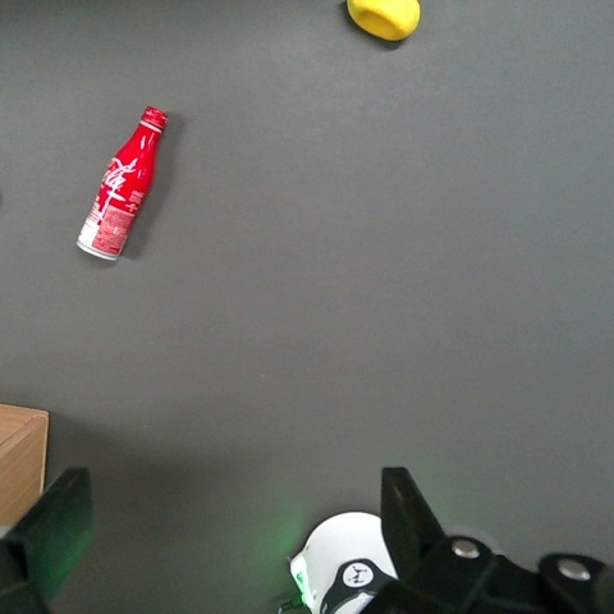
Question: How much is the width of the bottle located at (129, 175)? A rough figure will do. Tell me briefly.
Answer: The physical width of the bottle located at (129, 175) comes out to 5 cm.

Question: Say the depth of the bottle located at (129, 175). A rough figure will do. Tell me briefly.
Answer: The distance from the camera to the bottle located at (129, 175) is 58 cm.

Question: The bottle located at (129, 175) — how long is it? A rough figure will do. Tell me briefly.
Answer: The length of the bottle located at (129, 175) is about 19 cm.

